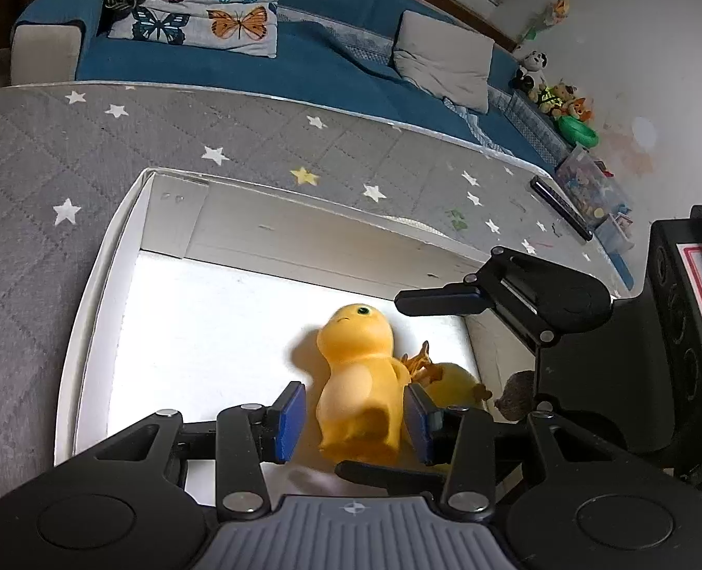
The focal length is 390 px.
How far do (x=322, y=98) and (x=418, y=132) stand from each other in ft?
2.469

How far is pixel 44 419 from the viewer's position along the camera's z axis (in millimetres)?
141

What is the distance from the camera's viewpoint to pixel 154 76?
0.851 m

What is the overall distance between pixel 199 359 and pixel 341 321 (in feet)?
0.269

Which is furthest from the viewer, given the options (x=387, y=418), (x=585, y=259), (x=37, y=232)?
(x=585, y=259)

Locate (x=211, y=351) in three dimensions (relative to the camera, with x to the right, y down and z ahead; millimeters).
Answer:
(-79, 37, 206)

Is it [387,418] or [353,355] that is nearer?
[387,418]

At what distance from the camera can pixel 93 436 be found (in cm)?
11.8

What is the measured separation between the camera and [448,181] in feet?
1.543

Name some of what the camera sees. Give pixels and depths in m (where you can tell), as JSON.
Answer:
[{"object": "blue sofa", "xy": [322, 53], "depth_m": 1.389}, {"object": "brown spiky ball", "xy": [517, 392]}, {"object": "white box", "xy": [93, 296], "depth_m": 0.125}]

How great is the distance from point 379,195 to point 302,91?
93.1 cm

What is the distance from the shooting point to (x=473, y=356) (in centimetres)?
30.8

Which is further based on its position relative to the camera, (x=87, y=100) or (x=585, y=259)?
(x=585, y=259)

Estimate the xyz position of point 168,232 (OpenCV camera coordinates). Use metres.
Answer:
(-0.106, -0.031, 0.206)

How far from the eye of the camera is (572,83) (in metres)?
1.889

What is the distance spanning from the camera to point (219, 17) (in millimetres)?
1013

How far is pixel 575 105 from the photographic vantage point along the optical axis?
1865mm

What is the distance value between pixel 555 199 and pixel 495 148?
1.132 meters
